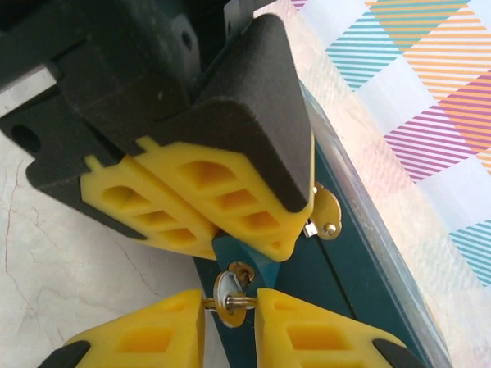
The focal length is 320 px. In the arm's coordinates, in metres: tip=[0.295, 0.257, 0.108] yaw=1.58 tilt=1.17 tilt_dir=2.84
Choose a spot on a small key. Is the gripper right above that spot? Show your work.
Small key: pixel (228, 297)
Where the gripper would land: (230, 307)
Gap right in the image ≈ -0.004 m
Gap up in the image ≈ 0.001 m
Image right, in the arm's axes = (cos(yaw), sin(yaw)) = (cos(1.58), sin(1.58)) = (-0.009, 1.000)
Image up, in the arm's axes = (-sin(yaw), cos(yaw)) = (-1.000, -0.009)
Move = gap right × image right + gap up × image up = -0.004 × (-0.009, 1.000) + 0.001 × (-1.000, -0.009) = (-0.001, -0.004) m
Goal = tip + move = (0.295, 0.257) + (-0.001, -0.004) = (0.294, 0.253) m
Length of the move = √((-0.001)² + (-0.004)²) = 0.004 m
Lined up (within 0.02 m)? 0.004 < 0.02, so yes
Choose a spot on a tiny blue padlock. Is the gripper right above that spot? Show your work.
Tiny blue padlock: pixel (247, 256)
Where the gripper would land: (230, 307)
Gap right in the image ≈ 0.000 m
Gap up in the image ≈ 0.012 m
Image right, in the arm's axes = (cos(yaw), sin(yaw)) = (cos(1.58), sin(1.58)) = (-0.009, 1.000)
Image up, in the arm's axes = (-sin(yaw), cos(yaw)) = (-1.000, -0.009)
Move = gap right × image right + gap up × image up = 0.000 × (-0.009, 1.000) + 0.012 × (-1.000, -0.009) = (-0.012, 0.000) m
Goal = tip + move = (0.295, 0.257) + (-0.012, 0.000) = (0.283, 0.257) m
Length of the move = √((-0.012)² + 0.000²) = 0.012 m
Lined up (within 0.02 m)? 0.012 < 0.02, so yes
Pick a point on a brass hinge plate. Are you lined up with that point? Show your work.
Brass hinge plate: pixel (325, 214)
Where the gripper would land: (230, 307)
Gap right in the image ≈ 0.033 m
Gap up in the image ≈ 0.035 m
Image right, in the arm's axes = (cos(yaw), sin(yaw)) = (cos(1.58), sin(1.58)) = (-0.009, 1.000)
Image up, in the arm's axes = (-sin(yaw), cos(yaw)) = (-1.000, -0.009)
Move = gap right × image right + gap up × image up = 0.033 × (-0.009, 1.000) + 0.035 × (-1.000, -0.009) = (-0.035, 0.033) m
Goal = tip + move = (0.295, 0.257) + (-0.035, 0.033) = (0.260, 0.290) m
Length of the move = √((-0.035)² + 0.033²) = 0.048 m
Lined up (within 0.02 m)? 0.048 ≥ 0.02, so no
